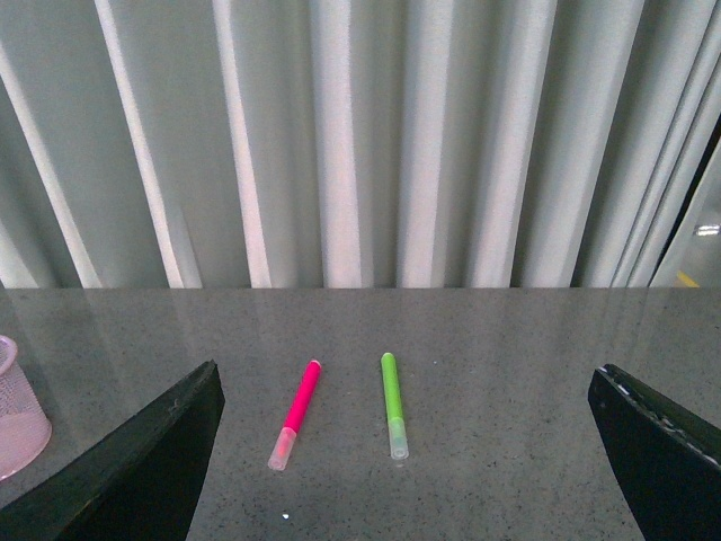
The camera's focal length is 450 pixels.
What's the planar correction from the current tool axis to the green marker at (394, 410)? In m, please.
0.024 metres to the right, 0.264 metres down
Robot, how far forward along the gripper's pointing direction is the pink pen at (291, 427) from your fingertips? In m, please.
0.216 metres
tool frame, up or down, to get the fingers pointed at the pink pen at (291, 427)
down
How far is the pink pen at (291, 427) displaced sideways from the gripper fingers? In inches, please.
2.9 inches to the left
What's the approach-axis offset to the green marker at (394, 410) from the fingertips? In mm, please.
238 millimetres
